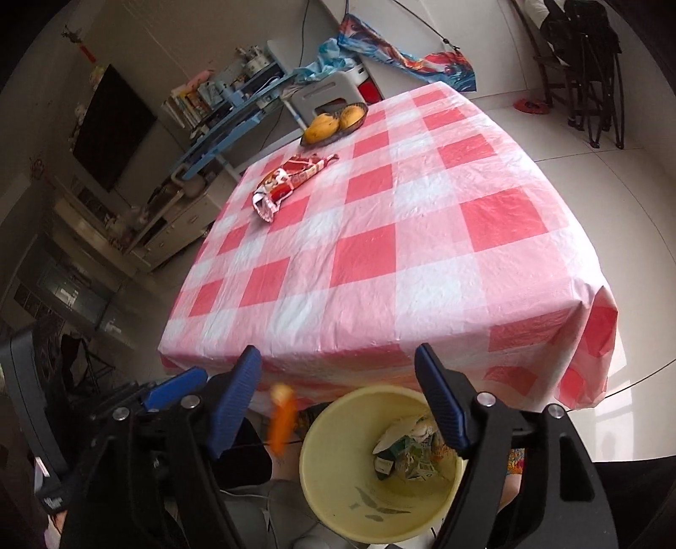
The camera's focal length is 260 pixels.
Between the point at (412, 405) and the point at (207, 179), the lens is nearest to the point at (412, 405).
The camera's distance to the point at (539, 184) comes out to 14.5 cm.
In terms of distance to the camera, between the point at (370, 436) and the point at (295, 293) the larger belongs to the point at (370, 436).
